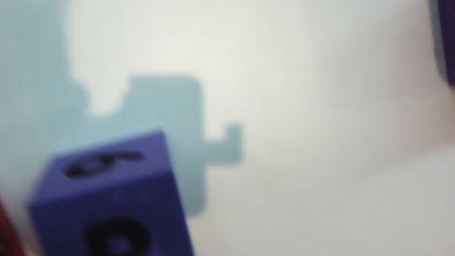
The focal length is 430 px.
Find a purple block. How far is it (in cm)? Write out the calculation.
Location: (105, 206)
Edge pixels: (44, 250), (183, 215)
Size in the image = sqrt((183 - 44)^2 + (250 - 215)^2) = 143 px
Physical size ≈ 4.9 cm
Distance = focal length * physical size / size in the image = 430 * 4.9 / 143 = 14.7 cm
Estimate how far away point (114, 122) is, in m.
0.19
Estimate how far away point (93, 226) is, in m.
0.15
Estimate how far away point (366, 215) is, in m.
0.21
